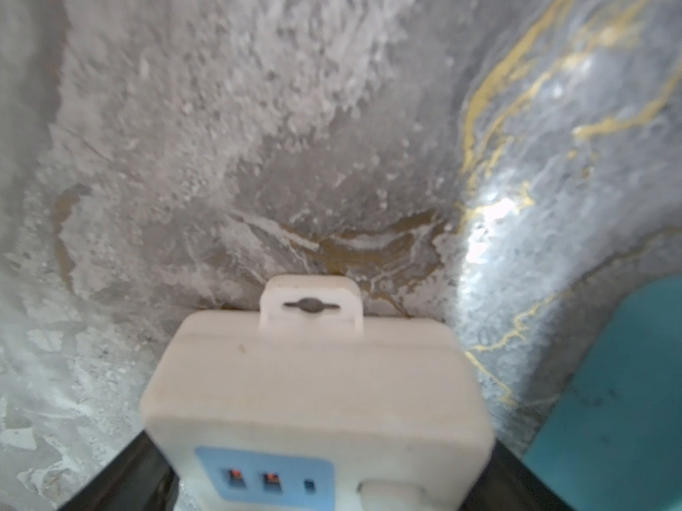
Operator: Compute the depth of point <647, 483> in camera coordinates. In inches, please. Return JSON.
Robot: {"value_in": 2.8}
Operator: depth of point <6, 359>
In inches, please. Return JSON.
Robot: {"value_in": 4.1}
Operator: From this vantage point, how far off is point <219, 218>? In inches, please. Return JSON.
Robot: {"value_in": 2.6}
